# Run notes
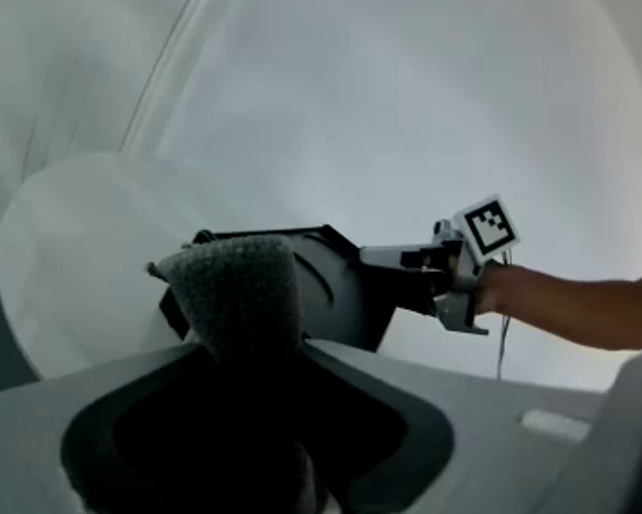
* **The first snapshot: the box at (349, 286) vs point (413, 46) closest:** the box at (349, 286)
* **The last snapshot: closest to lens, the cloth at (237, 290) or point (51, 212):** the cloth at (237, 290)
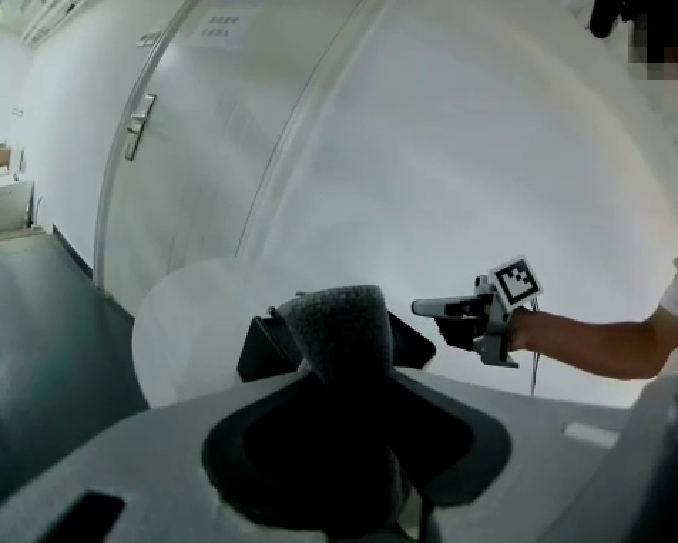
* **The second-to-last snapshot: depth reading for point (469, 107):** 685mm
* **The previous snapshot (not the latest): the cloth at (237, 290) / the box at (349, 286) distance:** 219mm
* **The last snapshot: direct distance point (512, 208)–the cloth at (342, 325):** 856mm
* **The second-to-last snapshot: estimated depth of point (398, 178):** 726mm
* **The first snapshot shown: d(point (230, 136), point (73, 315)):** 590mm
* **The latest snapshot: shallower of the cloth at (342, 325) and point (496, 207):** the cloth at (342, 325)
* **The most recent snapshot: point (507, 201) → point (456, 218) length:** 221mm
